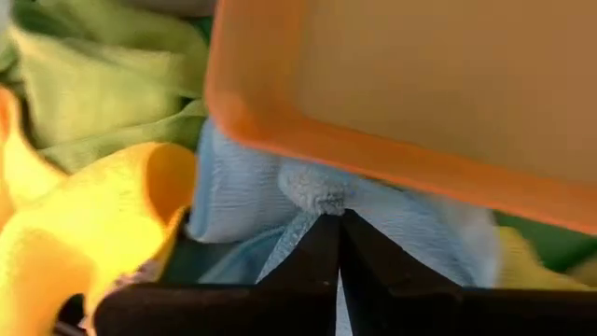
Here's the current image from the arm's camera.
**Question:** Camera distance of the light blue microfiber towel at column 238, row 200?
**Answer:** 11.7 cm

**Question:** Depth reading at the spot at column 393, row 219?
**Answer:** 11.2 cm

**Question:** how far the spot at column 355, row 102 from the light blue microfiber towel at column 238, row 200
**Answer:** 8.1 cm

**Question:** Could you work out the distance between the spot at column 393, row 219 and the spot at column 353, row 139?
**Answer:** 5.0 cm

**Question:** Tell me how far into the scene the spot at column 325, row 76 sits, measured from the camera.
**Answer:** 15.8 cm

